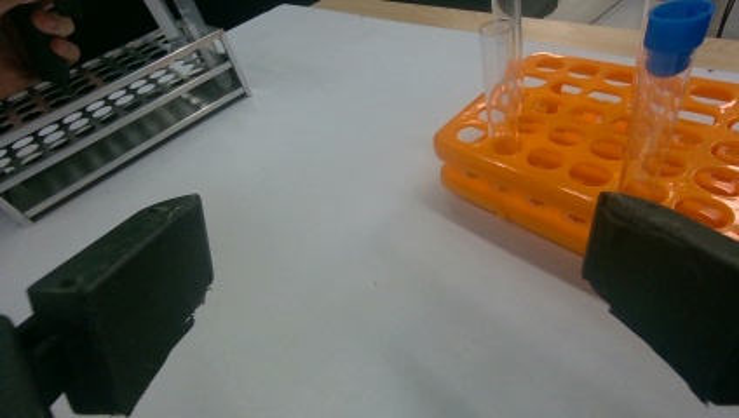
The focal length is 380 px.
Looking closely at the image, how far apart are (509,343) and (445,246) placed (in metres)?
0.067

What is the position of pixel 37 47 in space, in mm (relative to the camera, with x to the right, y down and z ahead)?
(-295, -143, 335)

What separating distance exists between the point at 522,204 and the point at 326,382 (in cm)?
13.8

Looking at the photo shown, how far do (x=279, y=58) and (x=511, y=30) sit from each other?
0.382 metres

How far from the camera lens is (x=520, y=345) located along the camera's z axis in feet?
0.589

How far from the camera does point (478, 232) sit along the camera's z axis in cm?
23.1

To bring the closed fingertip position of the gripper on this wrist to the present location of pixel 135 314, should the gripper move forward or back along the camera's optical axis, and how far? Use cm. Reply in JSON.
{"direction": "back", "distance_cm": 4.9}

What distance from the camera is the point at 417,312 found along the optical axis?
20.2cm

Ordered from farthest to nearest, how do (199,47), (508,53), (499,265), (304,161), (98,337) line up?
(199,47) → (304,161) → (499,265) → (508,53) → (98,337)

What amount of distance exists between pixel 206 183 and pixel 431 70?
24.3 cm

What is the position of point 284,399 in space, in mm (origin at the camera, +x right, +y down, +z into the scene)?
(-41, 93, 183)

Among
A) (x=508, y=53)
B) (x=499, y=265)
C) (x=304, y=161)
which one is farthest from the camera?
(x=304, y=161)

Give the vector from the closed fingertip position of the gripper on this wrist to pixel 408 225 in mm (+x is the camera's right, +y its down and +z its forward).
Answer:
(17, 4, 134)

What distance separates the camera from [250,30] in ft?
1.924

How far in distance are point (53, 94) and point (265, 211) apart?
246mm

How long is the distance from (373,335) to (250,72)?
39.1cm

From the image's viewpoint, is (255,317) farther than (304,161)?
No

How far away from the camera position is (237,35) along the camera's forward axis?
1.900ft

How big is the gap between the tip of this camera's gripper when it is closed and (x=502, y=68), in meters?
0.105

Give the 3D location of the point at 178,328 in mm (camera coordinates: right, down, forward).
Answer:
(-37, 24, 74)

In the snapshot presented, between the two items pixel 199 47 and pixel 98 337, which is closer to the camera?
pixel 98 337

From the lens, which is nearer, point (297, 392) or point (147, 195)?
point (297, 392)

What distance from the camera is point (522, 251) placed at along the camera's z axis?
216mm

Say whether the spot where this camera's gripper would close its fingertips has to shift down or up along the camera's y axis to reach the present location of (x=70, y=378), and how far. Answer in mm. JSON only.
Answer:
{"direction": "down", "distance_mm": 19}

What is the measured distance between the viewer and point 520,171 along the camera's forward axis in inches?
7.64

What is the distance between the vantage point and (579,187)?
178 millimetres

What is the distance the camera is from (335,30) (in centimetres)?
51.4
